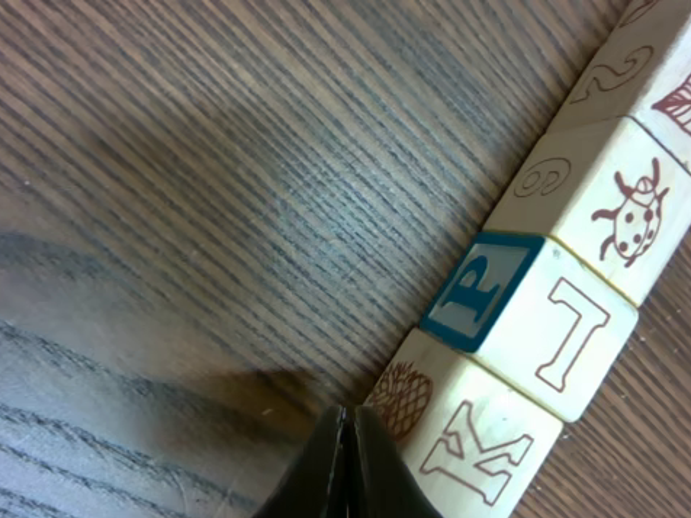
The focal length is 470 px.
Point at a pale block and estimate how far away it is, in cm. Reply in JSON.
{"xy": [603, 195], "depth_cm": 9.7}
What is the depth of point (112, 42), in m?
0.099
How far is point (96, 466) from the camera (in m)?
0.106
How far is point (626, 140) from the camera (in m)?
0.097
